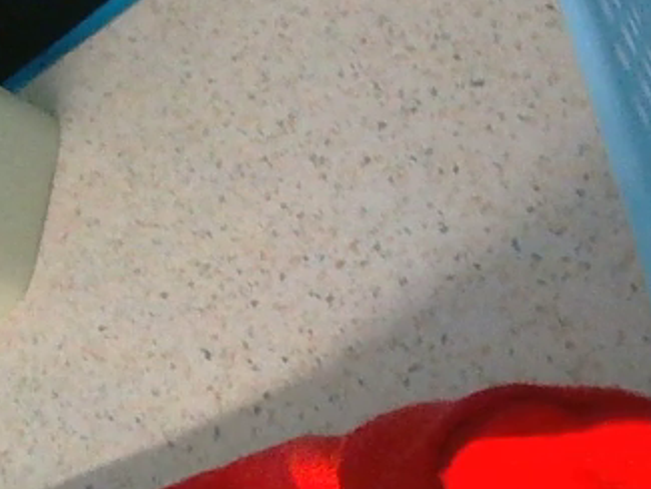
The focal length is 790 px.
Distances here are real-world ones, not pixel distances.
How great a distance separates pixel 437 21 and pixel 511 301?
118 millimetres

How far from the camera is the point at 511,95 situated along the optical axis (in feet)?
0.861

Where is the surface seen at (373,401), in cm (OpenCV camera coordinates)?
(1.6, 5.1, 25.6)

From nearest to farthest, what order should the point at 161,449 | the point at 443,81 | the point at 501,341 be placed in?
the point at 501,341
the point at 443,81
the point at 161,449

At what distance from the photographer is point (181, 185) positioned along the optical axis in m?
0.355

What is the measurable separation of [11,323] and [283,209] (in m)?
0.176

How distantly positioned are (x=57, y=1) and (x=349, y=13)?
23.2 cm

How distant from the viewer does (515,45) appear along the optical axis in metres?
0.268

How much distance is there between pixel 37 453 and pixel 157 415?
0.076 metres

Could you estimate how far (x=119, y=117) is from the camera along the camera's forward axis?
405 millimetres

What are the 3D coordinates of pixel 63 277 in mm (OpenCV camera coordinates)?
(-127, 16, 388)

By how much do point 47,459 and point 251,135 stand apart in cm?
16.7

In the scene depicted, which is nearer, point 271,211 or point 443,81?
point 443,81

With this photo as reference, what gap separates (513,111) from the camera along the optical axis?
26.0cm

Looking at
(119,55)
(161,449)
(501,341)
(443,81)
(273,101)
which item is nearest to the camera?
(501,341)

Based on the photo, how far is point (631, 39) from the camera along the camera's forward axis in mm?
189

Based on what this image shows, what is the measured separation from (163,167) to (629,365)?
23.4cm

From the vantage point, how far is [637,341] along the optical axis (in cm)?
21.0

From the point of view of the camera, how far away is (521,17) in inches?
10.68

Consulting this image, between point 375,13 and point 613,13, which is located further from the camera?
point 375,13

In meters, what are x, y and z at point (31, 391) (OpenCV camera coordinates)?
(-0.137, 0.069, 0.372)

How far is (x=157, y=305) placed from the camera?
33.8 cm

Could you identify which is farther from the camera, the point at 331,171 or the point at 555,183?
the point at 331,171
